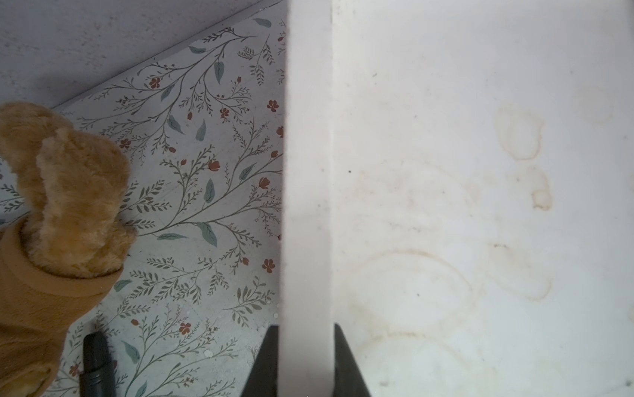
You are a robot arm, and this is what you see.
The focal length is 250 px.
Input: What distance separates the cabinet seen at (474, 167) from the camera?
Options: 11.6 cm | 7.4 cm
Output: 11.6 cm
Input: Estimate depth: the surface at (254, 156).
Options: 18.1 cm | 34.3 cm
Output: 34.3 cm
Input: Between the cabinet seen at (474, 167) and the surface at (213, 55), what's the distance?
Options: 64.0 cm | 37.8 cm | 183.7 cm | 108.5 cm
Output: 37.8 cm
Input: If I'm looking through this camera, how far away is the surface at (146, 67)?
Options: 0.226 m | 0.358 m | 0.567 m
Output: 0.358 m
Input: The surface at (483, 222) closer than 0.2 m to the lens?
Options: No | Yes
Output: Yes
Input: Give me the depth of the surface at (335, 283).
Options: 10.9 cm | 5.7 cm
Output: 10.9 cm
